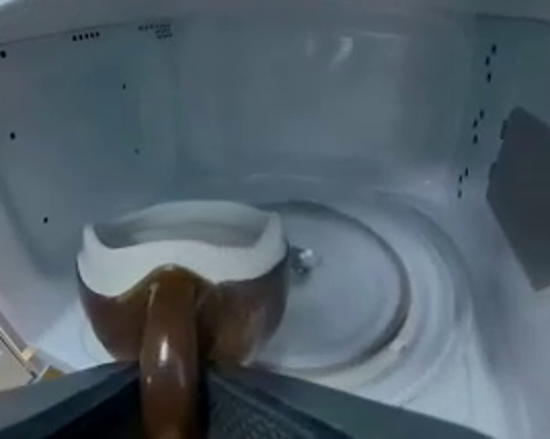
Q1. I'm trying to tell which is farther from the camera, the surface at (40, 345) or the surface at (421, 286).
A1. The surface at (421, 286).

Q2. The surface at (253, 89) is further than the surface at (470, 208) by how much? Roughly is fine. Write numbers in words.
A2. Seven centimetres.

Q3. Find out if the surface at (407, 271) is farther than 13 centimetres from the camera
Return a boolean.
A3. True

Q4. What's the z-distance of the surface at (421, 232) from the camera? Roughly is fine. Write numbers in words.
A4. Twenty-seven centimetres.

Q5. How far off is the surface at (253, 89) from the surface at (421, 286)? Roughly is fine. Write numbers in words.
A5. Twenty-four centimetres.

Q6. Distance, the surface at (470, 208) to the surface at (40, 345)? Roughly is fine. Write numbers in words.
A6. Thirty-three centimetres.

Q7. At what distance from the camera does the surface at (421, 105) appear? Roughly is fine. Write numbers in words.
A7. Twenty-nine centimetres.

